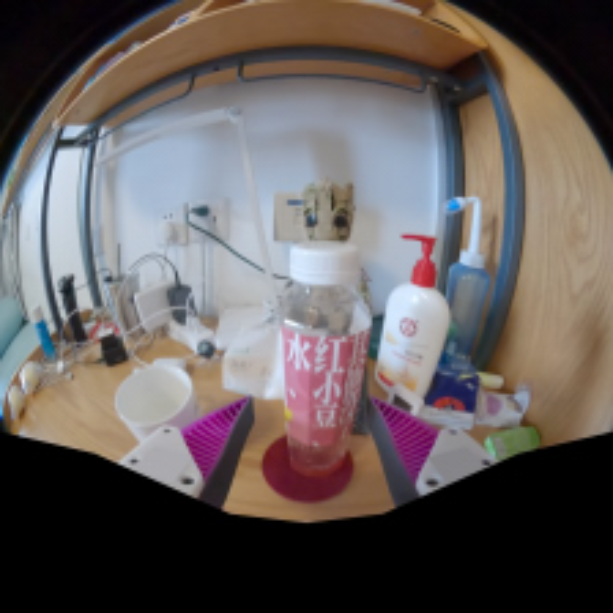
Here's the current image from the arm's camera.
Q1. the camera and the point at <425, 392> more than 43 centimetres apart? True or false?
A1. false

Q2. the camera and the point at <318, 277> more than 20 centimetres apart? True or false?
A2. false

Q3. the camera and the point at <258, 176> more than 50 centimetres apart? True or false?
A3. false

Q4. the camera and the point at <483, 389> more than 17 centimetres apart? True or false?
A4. true

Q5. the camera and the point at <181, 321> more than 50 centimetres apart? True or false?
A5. false

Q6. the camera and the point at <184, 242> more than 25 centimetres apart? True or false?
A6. true

